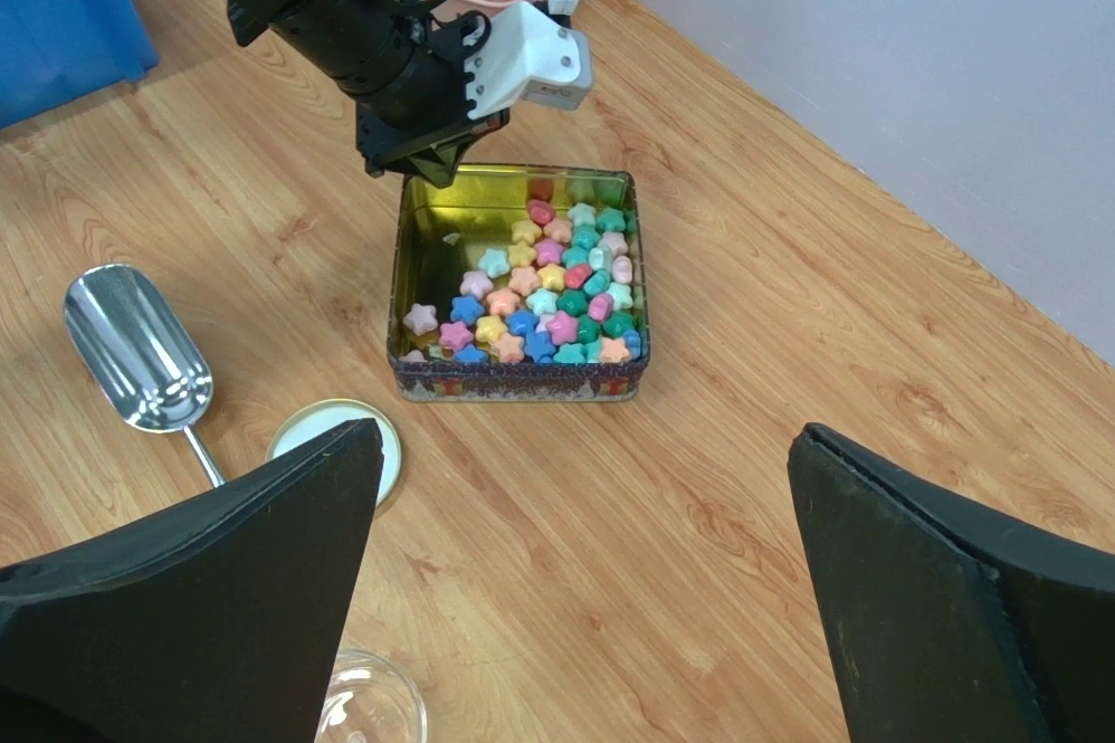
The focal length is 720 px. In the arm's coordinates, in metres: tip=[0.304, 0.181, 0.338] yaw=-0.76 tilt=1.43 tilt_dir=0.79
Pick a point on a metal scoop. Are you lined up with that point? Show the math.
Metal scoop: at (143, 358)
Spot straight below the gripper: (517, 669)
Offset right in the image ~ -0.241 m
Offset up in the image ~ 0.165 m
Image right, in the arm's axes = (cos(yaw), sin(yaw)) = (cos(-0.76), sin(-0.76)) = (0.725, -0.689)
Image up, in the arm's axes = (-sin(yaw), cos(yaw)) = (0.689, 0.725)
Move = offset right * image right + offset up * image up = -0.241 * (0.725, -0.689) + 0.165 * (0.689, 0.725) = (-0.061, 0.286) m
Goal = tip + move = (0.304, 0.181) + (-0.061, 0.286) = (0.243, 0.467) m
Length of the move = sqrt((-0.061)**2 + 0.286**2) = 0.292 m
Lined up (within 0.02 m)? 0.292 >= 0.02, so no
